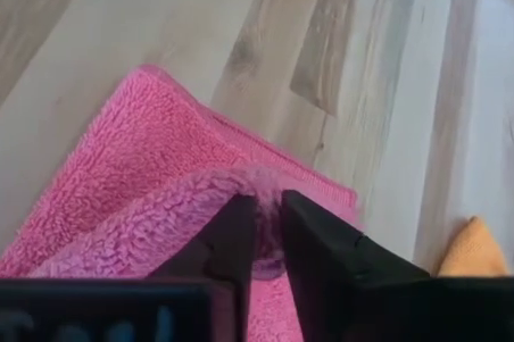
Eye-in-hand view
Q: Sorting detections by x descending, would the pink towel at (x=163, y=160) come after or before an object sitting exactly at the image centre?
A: After
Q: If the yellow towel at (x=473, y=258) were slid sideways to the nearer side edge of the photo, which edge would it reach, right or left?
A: Right
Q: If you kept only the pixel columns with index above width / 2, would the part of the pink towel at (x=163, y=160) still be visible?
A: No
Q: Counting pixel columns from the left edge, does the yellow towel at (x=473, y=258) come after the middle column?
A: Yes
